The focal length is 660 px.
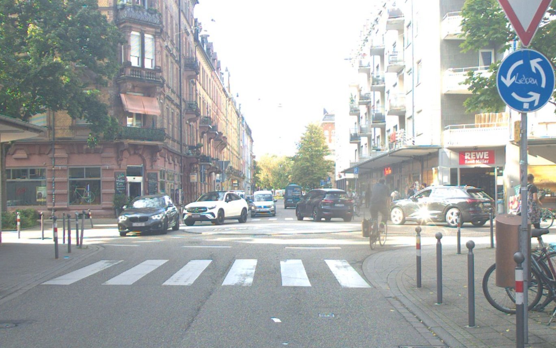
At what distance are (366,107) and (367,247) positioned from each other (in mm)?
43059

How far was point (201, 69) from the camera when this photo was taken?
6742cm

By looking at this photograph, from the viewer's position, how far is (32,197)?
1583 inches

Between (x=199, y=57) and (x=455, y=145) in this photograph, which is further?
(x=199, y=57)

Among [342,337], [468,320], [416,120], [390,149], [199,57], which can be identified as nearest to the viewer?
[342,337]

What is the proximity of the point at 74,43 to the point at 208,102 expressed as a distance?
31991mm

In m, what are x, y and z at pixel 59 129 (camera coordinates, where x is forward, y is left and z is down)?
(40.07, 13.14, -2.52)

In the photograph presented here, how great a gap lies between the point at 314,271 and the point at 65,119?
3094cm

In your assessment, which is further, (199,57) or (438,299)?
(199,57)

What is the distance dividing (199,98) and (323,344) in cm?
5934

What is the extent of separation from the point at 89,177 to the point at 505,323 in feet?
137

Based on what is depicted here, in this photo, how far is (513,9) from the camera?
20.8ft

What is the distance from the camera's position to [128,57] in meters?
39.8

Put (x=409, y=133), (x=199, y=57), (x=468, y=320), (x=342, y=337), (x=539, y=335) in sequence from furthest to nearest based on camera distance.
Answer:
(x=199, y=57) > (x=409, y=133) > (x=468, y=320) > (x=342, y=337) > (x=539, y=335)

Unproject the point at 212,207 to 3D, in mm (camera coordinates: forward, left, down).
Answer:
(32344, 3200, 1553)

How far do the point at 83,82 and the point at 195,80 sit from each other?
3029cm

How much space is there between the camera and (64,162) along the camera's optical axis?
4005 cm

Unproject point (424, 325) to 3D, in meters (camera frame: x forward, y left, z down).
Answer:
(7.82, -1.77, 1.74)

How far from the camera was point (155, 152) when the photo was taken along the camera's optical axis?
41.8 metres

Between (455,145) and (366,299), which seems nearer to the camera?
(366,299)

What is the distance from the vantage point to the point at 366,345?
6675 millimetres

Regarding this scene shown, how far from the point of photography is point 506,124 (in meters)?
32.7

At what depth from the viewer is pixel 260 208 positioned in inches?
1819
